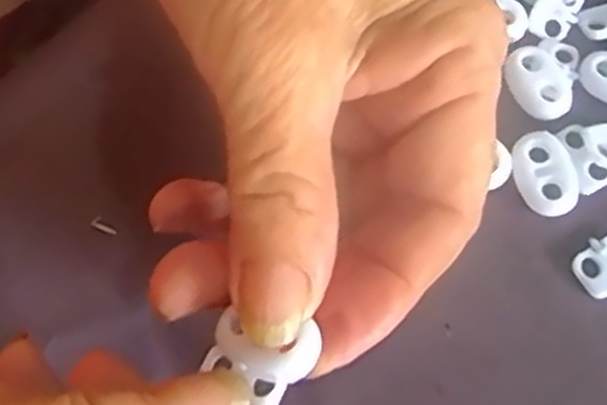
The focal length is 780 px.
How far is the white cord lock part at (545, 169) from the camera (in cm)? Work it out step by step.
Endpoints: (546, 131), (546, 216)
Physical span ≈ 2.2 cm
Span in pixels = 216 - 131 = 85 px
Distance = focal length × physical span / span in pixels = 780 × 2.2 / 85 = 20.2 cm
